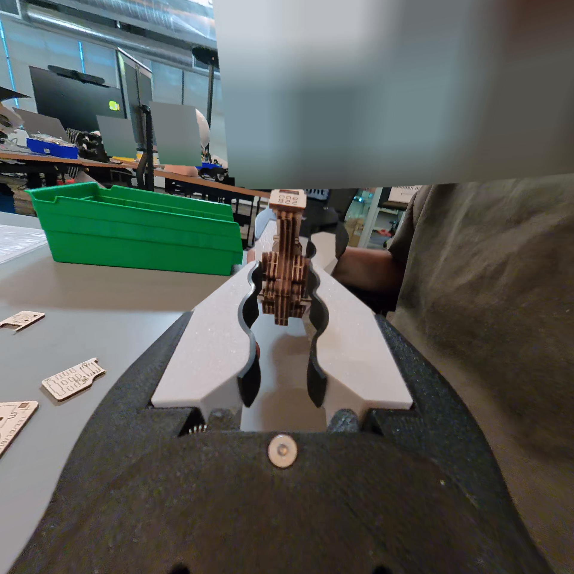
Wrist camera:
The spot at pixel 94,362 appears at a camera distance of 21.3 cm.
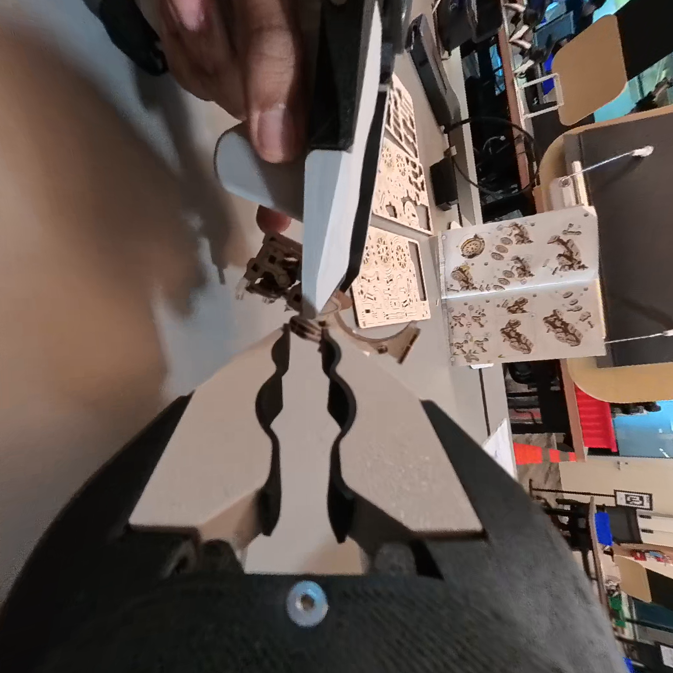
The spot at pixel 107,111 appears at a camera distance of 14.9 cm.
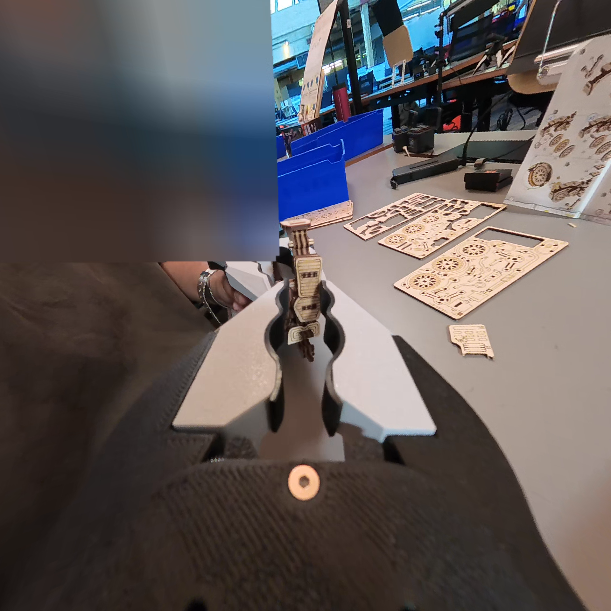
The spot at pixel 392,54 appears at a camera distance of 226.5 cm.
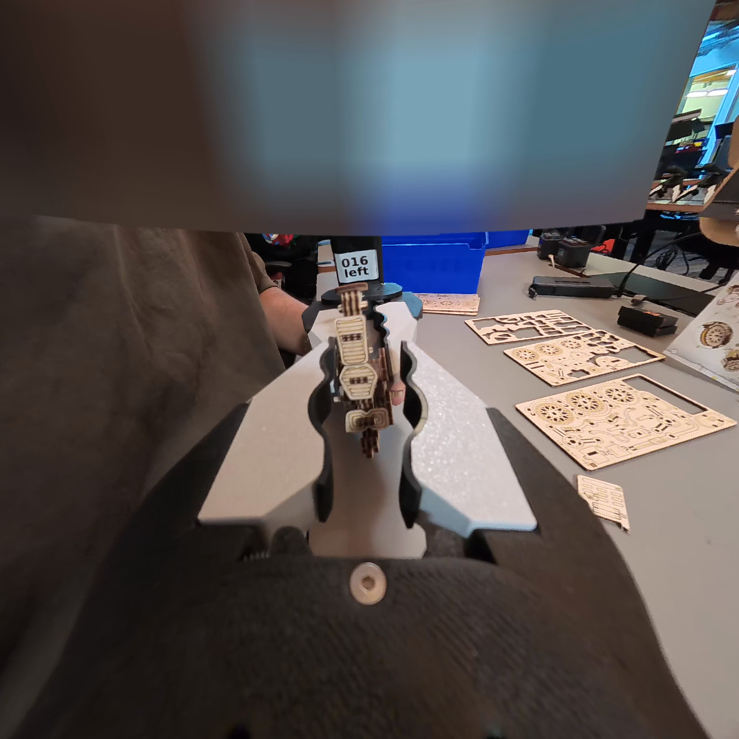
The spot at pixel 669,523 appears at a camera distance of 21.0 cm.
